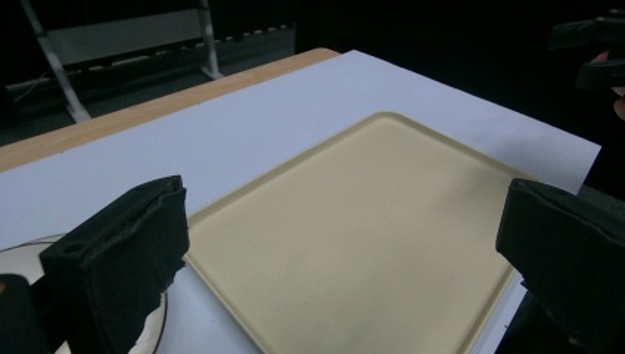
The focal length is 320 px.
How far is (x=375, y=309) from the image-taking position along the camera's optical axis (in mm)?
276

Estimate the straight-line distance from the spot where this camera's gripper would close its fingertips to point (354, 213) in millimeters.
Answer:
250

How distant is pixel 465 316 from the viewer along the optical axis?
27.5cm

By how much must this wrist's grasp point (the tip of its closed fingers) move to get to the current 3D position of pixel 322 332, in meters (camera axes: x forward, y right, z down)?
(0.145, -0.002, 0.118)

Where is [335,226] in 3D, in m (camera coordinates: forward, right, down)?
(0.343, 0.024, 0.052)

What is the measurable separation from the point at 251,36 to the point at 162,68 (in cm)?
80.4

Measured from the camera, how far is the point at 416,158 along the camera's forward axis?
44.1 cm

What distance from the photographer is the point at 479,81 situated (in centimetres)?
97.9

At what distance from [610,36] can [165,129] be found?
1.764ft

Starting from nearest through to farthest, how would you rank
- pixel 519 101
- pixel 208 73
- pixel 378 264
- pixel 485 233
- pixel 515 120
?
pixel 378 264 < pixel 485 233 < pixel 515 120 < pixel 519 101 < pixel 208 73

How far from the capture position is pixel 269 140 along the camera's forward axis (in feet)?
1.494

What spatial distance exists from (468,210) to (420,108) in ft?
0.780

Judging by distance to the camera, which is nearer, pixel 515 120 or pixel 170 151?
pixel 170 151

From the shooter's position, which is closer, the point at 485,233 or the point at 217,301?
the point at 217,301

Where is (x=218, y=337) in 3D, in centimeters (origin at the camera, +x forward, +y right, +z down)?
(25.2, -7.4, 12.7)

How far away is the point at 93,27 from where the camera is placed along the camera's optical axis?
1.509 meters

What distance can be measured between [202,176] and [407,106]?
1.178ft

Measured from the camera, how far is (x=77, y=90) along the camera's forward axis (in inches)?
69.03

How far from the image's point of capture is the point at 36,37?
1.348 metres

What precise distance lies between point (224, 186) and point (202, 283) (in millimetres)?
127

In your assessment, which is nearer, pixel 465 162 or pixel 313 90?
pixel 465 162

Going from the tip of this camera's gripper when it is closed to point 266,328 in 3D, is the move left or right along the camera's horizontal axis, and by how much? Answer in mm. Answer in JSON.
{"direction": "left", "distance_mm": 47}

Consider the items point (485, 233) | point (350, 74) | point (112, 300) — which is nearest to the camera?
point (112, 300)

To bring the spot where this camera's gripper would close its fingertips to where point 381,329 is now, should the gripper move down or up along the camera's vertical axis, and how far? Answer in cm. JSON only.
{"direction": "down", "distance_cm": 11.8}

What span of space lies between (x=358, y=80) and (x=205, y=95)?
0.290 m

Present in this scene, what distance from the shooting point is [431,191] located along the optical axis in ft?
1.290

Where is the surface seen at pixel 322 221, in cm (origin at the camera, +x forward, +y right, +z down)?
(34.6, 1.0, 4.8)
